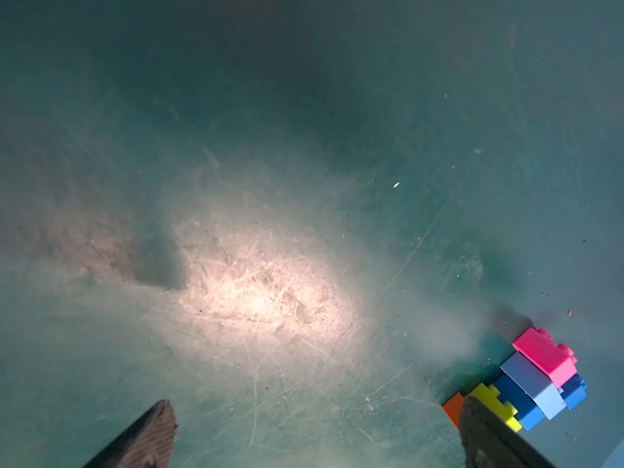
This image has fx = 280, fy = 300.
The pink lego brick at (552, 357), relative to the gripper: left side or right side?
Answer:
right
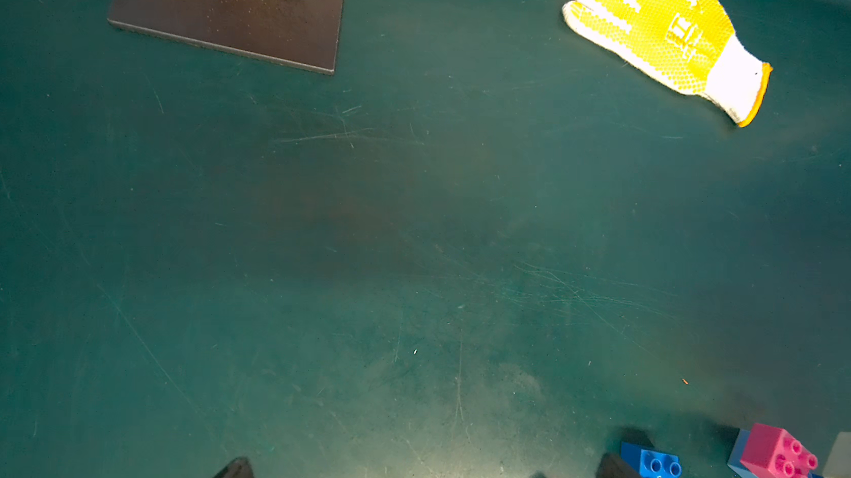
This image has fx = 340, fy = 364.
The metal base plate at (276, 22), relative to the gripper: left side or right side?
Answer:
left
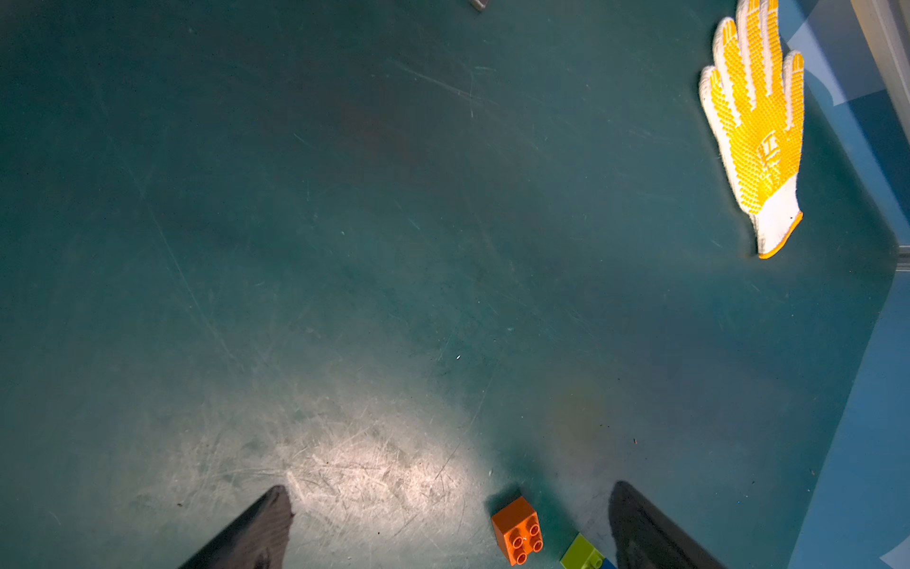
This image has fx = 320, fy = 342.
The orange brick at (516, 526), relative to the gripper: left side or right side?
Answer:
right
